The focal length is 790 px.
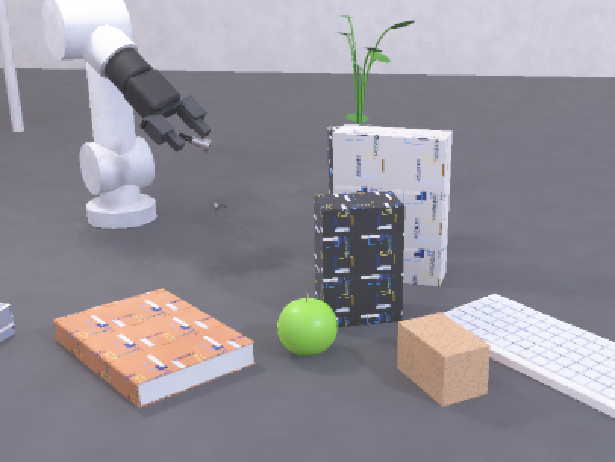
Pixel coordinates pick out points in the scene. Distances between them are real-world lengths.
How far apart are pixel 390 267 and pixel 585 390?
29.1 cm

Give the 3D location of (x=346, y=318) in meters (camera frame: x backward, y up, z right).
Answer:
(-1.006, -0.112, 0.050)

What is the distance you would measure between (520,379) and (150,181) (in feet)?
2.626

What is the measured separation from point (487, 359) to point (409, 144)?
0.363 metres

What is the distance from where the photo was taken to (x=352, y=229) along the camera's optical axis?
0.969 m

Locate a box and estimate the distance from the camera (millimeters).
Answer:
(411, 179), 1090 millimeters

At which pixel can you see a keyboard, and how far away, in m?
(573, 359), 0.871 m

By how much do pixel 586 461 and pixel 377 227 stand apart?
383 millimetres

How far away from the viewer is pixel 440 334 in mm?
848

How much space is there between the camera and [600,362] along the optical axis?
0.866 m

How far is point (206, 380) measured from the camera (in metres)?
0.886

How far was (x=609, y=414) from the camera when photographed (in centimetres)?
78.5

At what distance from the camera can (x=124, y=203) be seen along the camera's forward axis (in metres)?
1.409

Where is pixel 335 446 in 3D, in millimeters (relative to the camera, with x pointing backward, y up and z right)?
(-758, -208, 27)

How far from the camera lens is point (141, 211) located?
140.4 cm

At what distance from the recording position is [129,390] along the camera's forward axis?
84.8 cm
